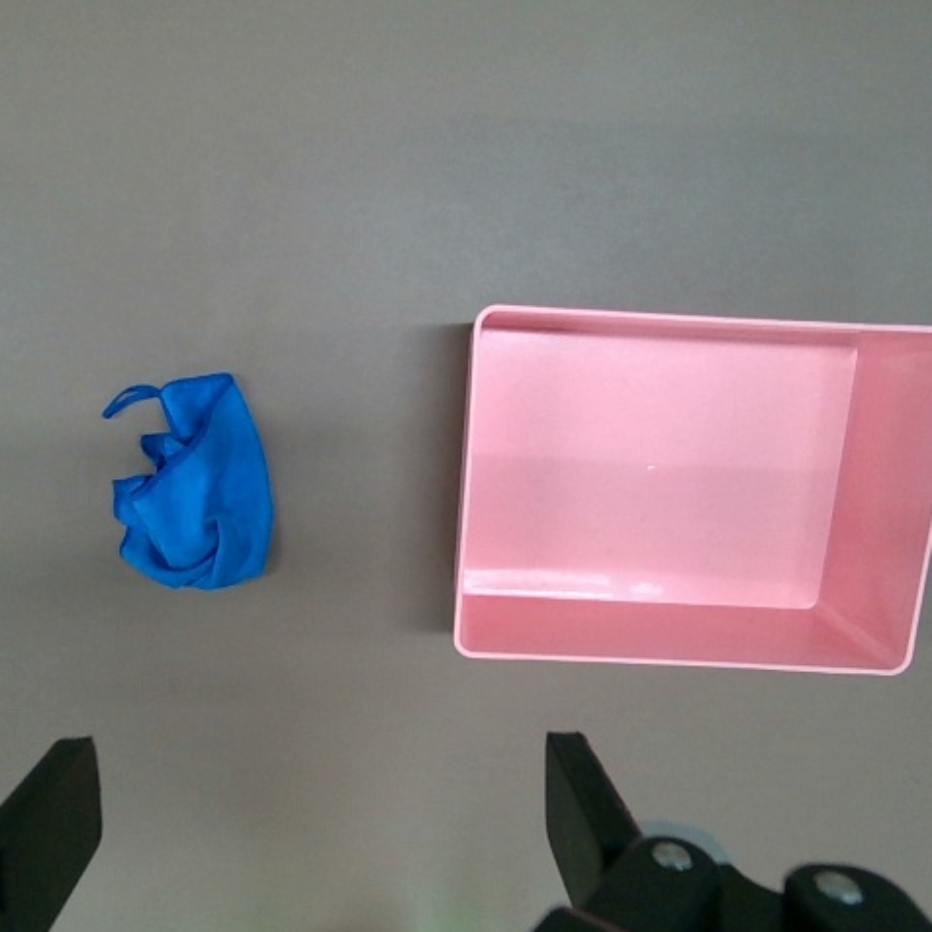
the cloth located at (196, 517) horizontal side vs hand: Left.
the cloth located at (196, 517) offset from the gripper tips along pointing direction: 0.413 metres.
